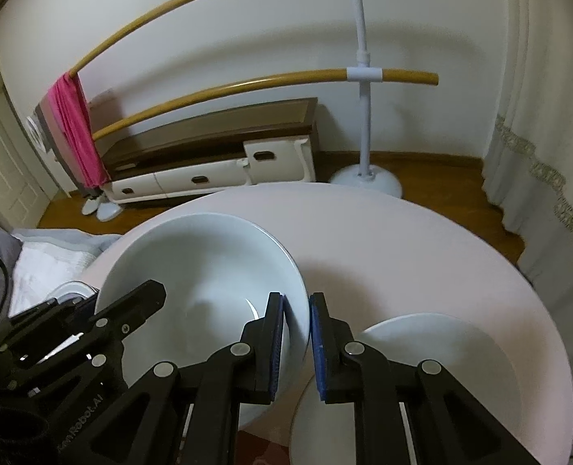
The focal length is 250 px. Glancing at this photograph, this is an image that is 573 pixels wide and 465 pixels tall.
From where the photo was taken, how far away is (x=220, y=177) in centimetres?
120.2

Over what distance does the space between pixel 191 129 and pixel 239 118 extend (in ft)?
0.93

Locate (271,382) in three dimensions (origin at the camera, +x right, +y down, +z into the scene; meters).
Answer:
(-0.005, 0.043, 0.064)

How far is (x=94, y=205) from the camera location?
168.3 cm

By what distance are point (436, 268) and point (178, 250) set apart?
0.595 feet

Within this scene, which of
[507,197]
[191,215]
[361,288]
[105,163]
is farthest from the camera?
[105,163]

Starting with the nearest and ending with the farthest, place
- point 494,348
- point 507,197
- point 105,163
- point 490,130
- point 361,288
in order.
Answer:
point 494,348, point 361,288, point 507,197, point 490,130, point 105,163

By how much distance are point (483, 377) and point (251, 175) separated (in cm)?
116.8

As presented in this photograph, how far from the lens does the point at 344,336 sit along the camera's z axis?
82mm

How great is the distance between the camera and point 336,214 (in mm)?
222

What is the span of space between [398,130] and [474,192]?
538 millimetres

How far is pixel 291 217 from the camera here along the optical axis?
0.759ft

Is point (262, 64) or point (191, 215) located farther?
point (262, 64)

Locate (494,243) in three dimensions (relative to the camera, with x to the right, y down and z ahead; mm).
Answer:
(944, 46, 858)

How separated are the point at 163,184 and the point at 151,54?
2.547 feet

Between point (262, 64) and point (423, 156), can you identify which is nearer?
point (262, 64)

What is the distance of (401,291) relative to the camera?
0.16m

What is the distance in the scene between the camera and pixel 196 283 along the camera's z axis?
0.493 feet

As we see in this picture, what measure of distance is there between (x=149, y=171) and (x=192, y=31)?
2.661 feet

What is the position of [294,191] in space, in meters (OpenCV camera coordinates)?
(0.008, -0.041, 0.252)

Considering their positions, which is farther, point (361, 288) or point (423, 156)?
point (423, 156)

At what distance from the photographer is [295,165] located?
1083 millimetres

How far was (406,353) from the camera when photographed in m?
0.10
